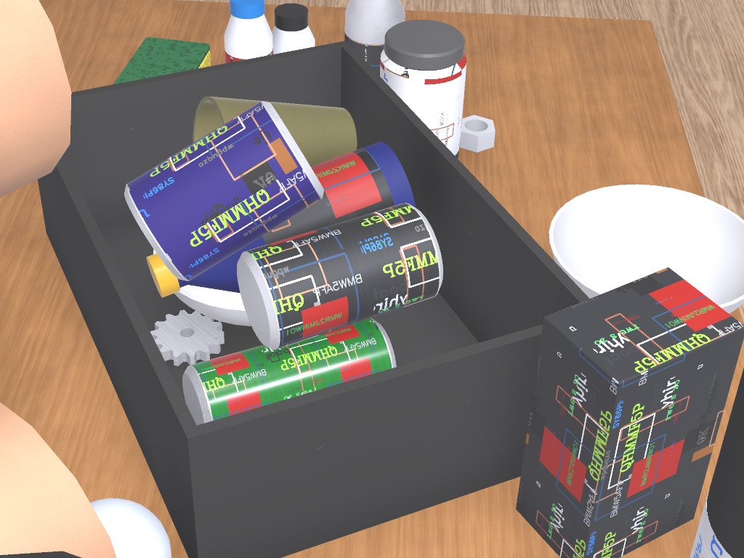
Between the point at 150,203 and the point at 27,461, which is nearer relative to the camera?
the point at 27,461

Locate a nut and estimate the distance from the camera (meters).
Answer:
(476, 134), 1.102 meters

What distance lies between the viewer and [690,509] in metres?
0.767

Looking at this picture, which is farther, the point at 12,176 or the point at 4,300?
the point at 4,300

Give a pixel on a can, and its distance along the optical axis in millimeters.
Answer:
(223, 192), 771 millimeters

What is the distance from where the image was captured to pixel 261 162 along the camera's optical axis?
77.1 cm

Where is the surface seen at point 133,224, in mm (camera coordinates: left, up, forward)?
(192, 44, 1004)

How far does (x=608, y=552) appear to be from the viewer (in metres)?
0.739

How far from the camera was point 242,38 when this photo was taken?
42.44 inches

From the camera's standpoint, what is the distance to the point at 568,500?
2.365ft

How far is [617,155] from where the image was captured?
1.113m

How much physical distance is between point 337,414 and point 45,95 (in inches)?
13.42

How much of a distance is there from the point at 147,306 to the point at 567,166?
39.7 centimetres

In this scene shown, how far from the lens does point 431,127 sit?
104.1cm

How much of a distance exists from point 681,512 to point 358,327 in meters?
0.236

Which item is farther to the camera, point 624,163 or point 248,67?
point 624,163

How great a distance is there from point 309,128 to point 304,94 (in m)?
0.135

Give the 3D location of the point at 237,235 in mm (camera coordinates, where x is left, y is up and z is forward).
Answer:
(85, 27, 787)

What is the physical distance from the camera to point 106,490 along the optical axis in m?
0.782
